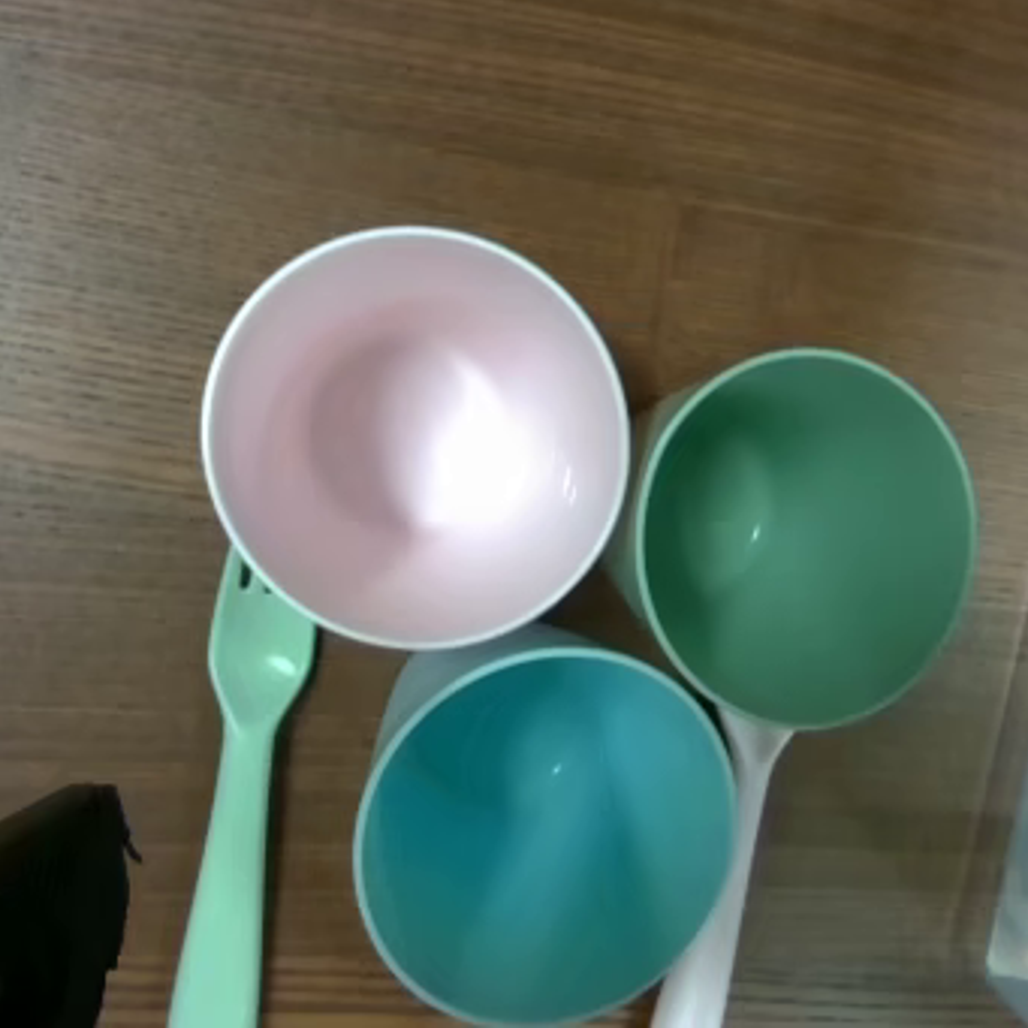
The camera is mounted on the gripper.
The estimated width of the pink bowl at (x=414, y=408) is 0.08 m.
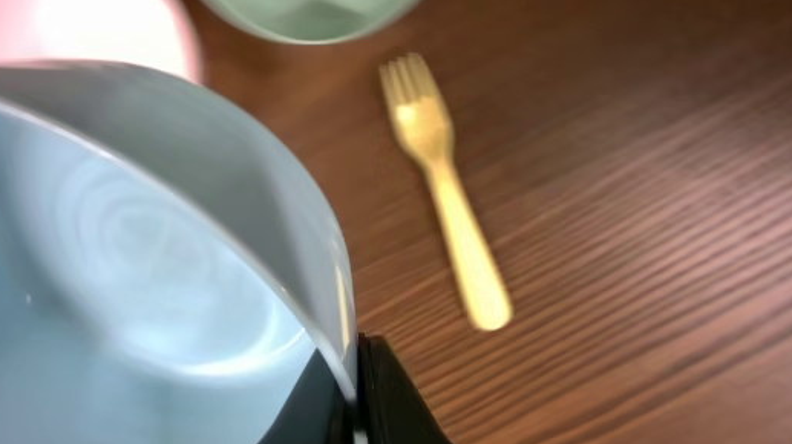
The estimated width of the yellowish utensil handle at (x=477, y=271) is 0.02 m.
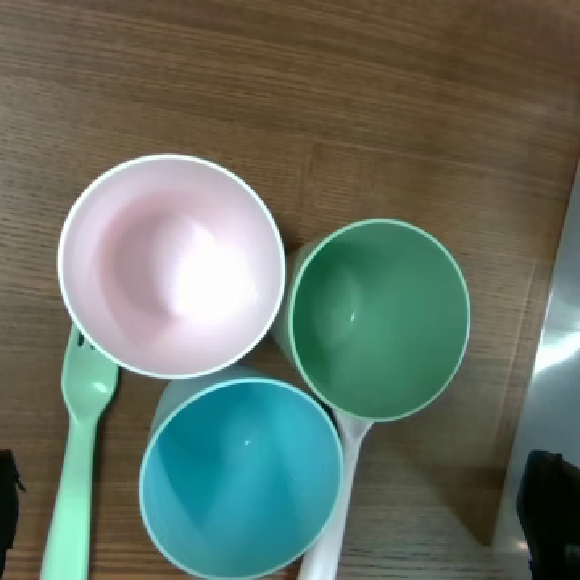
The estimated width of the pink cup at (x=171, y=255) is 0.08 m.
